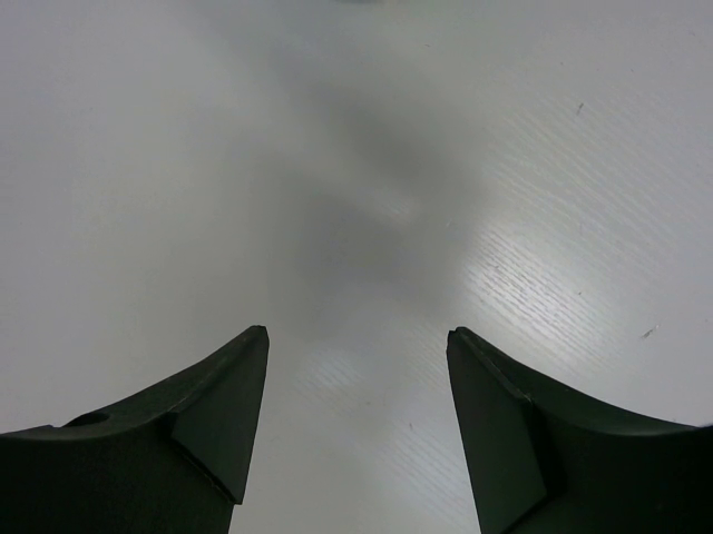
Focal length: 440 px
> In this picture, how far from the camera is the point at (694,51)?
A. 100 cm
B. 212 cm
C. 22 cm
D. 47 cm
C.
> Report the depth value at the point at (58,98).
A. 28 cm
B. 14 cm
A.
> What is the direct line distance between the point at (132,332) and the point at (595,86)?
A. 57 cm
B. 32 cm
B.
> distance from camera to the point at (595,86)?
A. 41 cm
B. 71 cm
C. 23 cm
C.
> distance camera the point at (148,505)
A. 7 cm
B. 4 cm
A.
